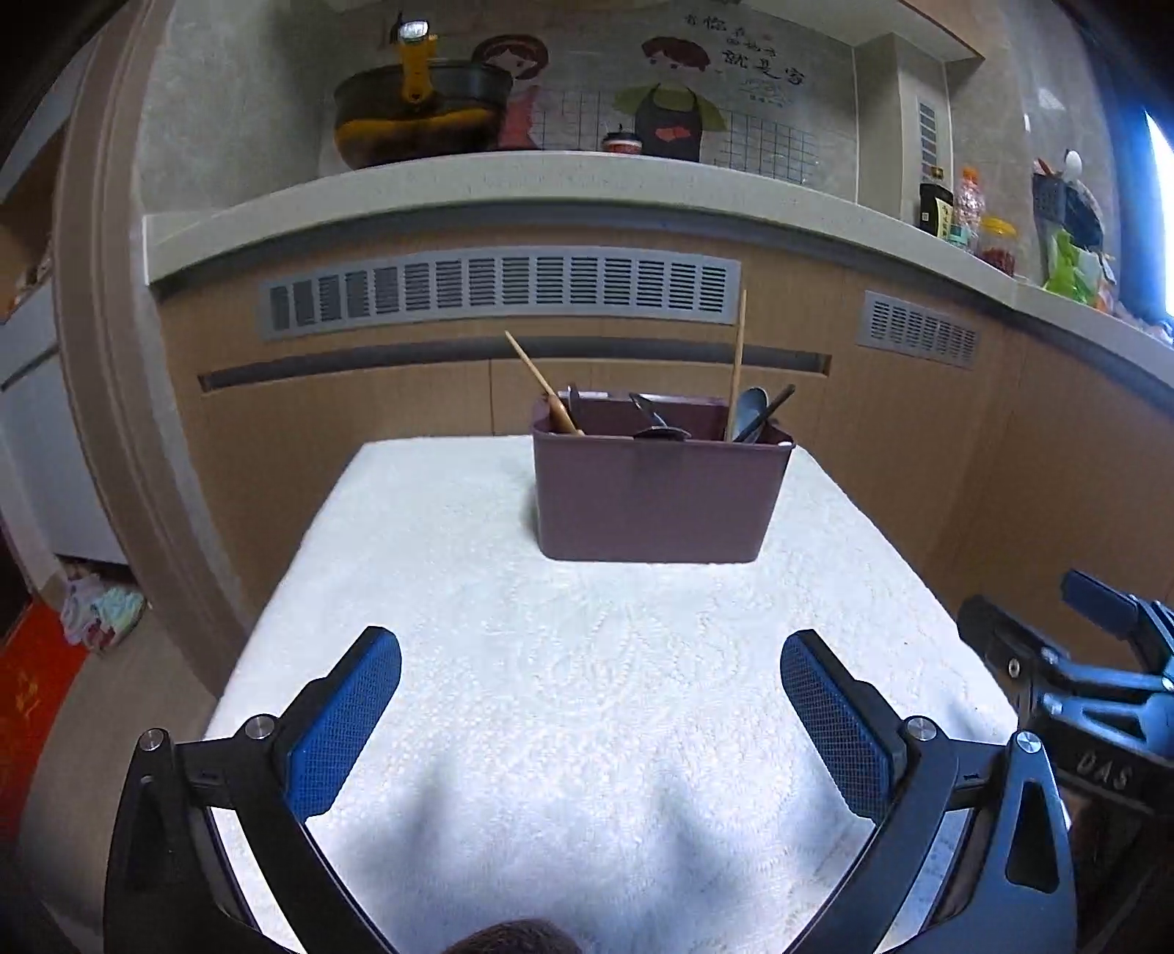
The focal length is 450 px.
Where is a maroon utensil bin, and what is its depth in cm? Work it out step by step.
Location: (617, 498)
Edge pixels: (535, 476), (781, 482)
Size in the image = √((781 - 535)² + (482 - 476)²) = 246 px
True size ≈ 17.7 cm
Depth = focal length · true size / size in the image = 450 · 17.7 / 246 = 32.4 cm
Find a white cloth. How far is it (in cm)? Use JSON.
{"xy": [588, 750], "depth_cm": 20.9}
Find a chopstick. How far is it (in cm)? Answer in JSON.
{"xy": [560, 415], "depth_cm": 33.1}
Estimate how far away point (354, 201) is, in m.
0.359
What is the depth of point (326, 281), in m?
0.420
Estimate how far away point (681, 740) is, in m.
0.214
